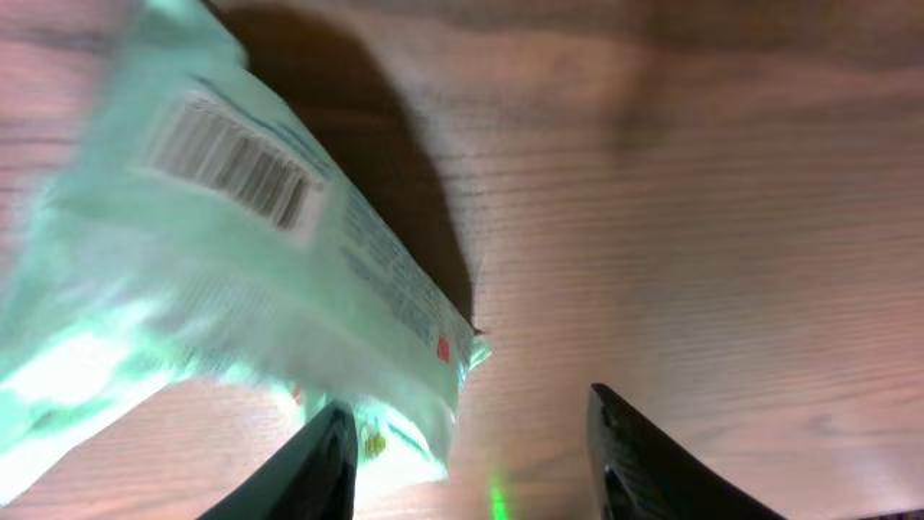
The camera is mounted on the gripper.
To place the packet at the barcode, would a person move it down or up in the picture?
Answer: up
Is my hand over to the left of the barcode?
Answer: No.
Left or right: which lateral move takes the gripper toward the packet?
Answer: left
